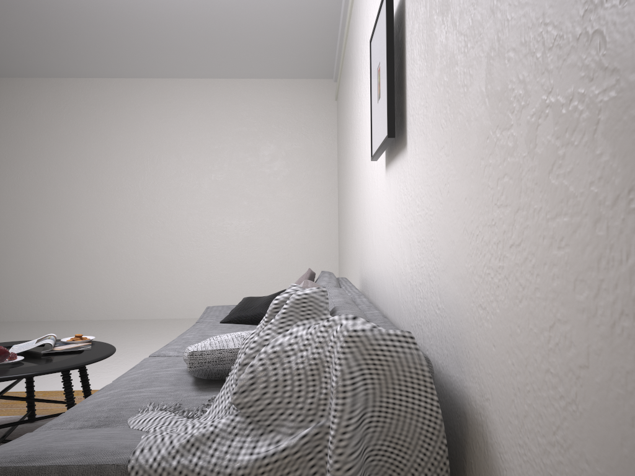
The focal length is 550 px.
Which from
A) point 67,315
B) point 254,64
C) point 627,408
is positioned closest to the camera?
point 627,408

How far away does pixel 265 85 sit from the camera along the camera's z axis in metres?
7.42

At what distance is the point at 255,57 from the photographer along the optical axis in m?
6.57

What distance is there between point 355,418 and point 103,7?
526 centimetres

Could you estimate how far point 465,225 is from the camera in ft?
4.13

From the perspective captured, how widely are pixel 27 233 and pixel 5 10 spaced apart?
307cm

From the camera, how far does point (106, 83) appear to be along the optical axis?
24.0 feet

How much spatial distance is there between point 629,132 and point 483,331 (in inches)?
24.1

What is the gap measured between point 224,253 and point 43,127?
9.53 feet

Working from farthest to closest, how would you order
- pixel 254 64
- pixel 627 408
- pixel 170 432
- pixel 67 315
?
pixel 67 315
pixel 254 64
pixel 170 432
pixel 627 408

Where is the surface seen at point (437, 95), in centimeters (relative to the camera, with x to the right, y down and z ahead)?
(27, -40, 152)

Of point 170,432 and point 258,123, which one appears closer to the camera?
point 170,432

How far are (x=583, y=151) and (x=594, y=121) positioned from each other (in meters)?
0.04

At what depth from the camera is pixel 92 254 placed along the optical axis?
23.9 ft

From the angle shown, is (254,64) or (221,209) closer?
(254,64)

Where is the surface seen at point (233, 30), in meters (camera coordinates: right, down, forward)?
(-1.11, -2.18, 5.73)

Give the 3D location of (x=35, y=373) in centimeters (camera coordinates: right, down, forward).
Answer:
(-124, 55, 224)

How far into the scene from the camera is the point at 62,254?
23.8 feet

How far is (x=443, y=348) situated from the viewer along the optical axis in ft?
4.88

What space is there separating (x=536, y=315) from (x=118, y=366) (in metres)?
4.21

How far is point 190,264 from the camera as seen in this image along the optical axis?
7338 millimetres

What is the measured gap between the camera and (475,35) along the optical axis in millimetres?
1169

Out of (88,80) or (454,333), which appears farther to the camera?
(88,80)
